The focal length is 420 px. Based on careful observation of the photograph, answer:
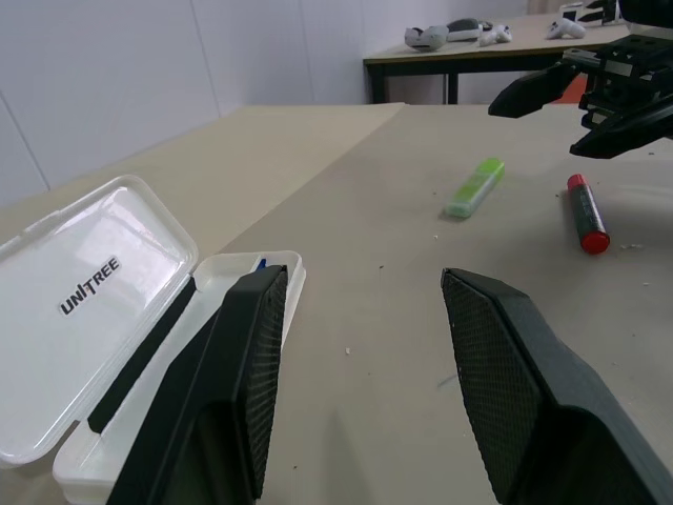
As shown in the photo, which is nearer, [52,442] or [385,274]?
[52,442]

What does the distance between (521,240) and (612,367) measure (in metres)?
0.137

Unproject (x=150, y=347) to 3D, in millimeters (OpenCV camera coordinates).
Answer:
(-121, 61, 269)

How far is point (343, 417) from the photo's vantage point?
21.1cm

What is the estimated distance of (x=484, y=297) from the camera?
0.077 metres

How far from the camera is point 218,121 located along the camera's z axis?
85.4 centimetres

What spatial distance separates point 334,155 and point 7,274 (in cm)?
43.5

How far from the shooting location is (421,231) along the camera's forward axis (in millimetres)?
365

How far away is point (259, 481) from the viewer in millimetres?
69

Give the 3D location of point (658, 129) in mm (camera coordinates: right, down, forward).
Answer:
(198, -77, 251)

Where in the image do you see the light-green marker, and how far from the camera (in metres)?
(473, 186), 0.410 metres

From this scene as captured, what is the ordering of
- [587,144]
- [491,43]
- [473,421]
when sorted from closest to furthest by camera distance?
[473,421] → [587,144] → [491,43]

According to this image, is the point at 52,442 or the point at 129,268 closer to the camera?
the point at 52,442

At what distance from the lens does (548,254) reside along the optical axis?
31.5 cm

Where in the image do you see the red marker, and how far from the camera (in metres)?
[584, 210], 0.339 metres

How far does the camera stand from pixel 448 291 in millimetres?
101

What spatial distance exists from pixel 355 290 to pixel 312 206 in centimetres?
16.6

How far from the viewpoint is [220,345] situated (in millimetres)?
66

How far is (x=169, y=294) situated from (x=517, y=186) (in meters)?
0.341
